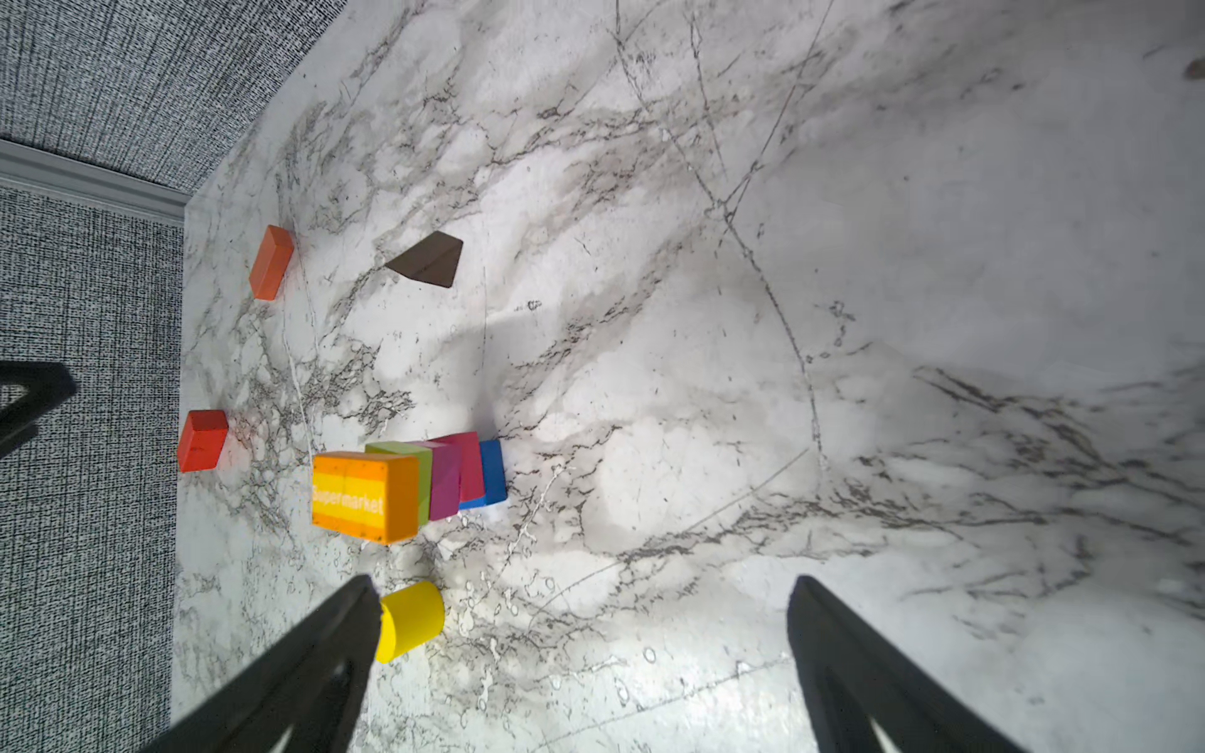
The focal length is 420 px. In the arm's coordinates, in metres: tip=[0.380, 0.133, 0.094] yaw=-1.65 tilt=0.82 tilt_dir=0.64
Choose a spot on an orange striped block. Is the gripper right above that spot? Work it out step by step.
Orange striped block: pixel (366, 487)
Going straight down, the gripper lands at: (703, 524)
Error right in the picture: about -0.101 m
Error up in the picture: about 0.014 m
Picture right, in the arm's axes = (cos(yaw), sin(yaw)) = (cos(-1.65), sin(-1.65)) = (-0.079, -0.997)
Picture up, in the arm's axes = (-sin(yaw), cos(yaw)) = (0.997, -0.079)
Move = error right * picture right + error up * picture up = -0.101 * (-0.079, -0.997) + 0.014 * (0.997, -0.079) = (0.022, 0.100) m
New position = tip + move = (0.380, 0.133) + (0.022, 0.100) = (0.402, 0.233) m
Distance to move = sqrt(0.022^2 + 0.100^2) = 0.102 m
Lined up (within 0.02 m)? 0.102 >= 0.02, so no
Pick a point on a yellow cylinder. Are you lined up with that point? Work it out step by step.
Yellow cylinder: pixel (412, 607)
Going straight down, the gripper lands at: (703, 524)
Error right in the picture: about -0.160 m
Error up in the picture: about -0.059 m
Picture right, in the arm's axes = (cos(yaw), sin(yaw)) = (cos(-1.65), sin(-1.65)) = (-0.079, -0.997)
Picture up, in the arm's axes = (-sin(yaw), cos(yaw)) = (0.997, -0.079)
Move = error right * picture right + error up * picture up = -0.160 * (-0.079, -0.997) + (-0.059) * (0.997, -0.079) = (-0.046, 0.164) m
New position = tip + move = (0.380, 0.133) + (-0.046, 0.164) = (0.334, 0.297) m
Distance to move = sqrt((-0.046)^2 + 0.164^2) = 0.170 m
Lined up (within 0.02 m)? 0.170 >= 0.02, so no
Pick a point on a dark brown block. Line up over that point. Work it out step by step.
Dark brown block: pixel (428, 262)
Going straight down, the gripper lands at: (703, 524)
Error right in the picture: about -0.146 m
Error up in the picture: about 0.119 m
Picture right, in the arm's axes = (cos(yaw), sin(yaw)) = (cos(-1.65), sin(-1.65)) = (-0.079, -0.997)
Picture up, in the arm's axes = (-sin(yaw), cos(yaw)) = (0.997, -0.079)
Move = error right * picture right + error up * picture up = -0.146 * (-0.079, -0.997) + 0.119 * (0.997, -0.079) = (0.130, 0.136) m
New position = tip + move = (0.380, 0.133) + (0.130, 0.136) = (0.510, 0.269) m
Distance to move = sqrt(0.130^2 + 0.136^2) = 0.188 m
Lined up before moving (within 0.02 m)? 0.188 >= 0.02, so no
